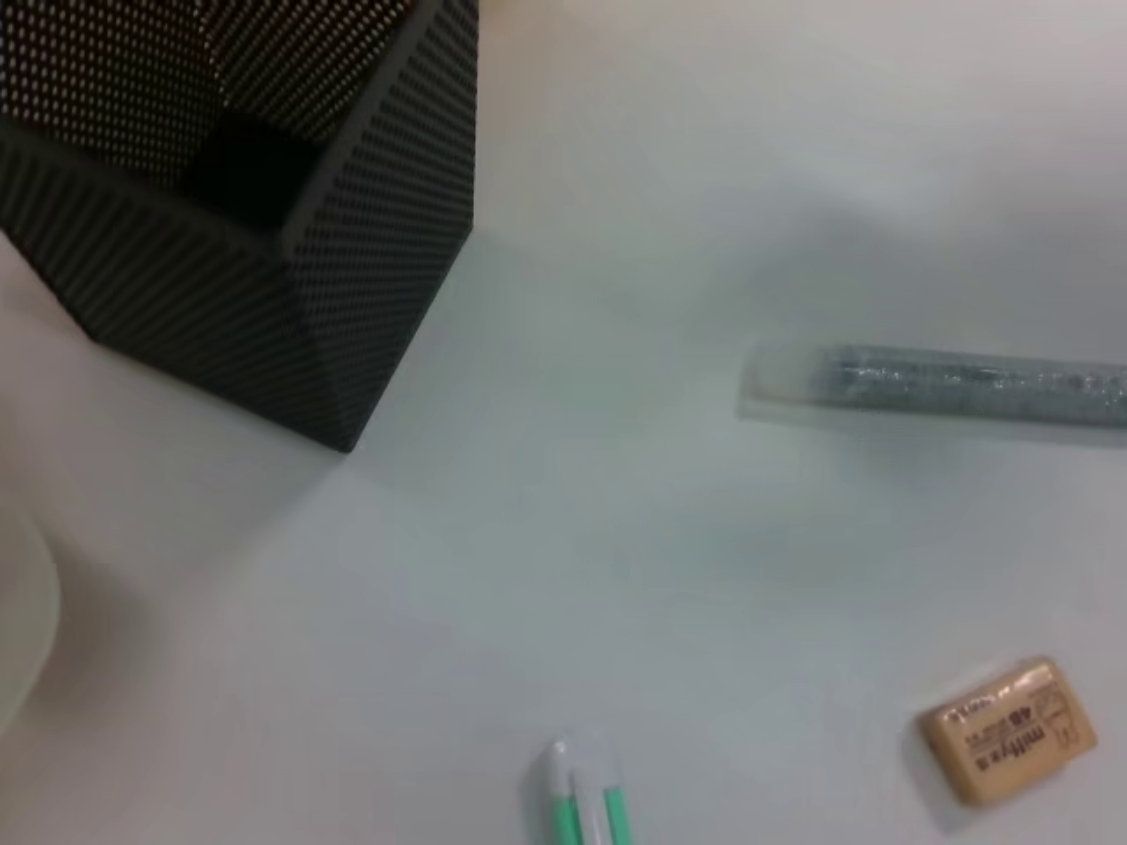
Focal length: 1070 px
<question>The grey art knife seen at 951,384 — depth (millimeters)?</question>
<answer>264 millimeters</answer>
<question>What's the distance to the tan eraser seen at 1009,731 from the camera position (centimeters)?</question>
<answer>23.8 centimeters</answer>
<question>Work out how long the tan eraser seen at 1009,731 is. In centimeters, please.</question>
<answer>3.4 centimeters</answer>
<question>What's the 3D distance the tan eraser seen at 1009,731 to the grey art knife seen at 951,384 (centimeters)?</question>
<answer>8.2 centimeters</answer>
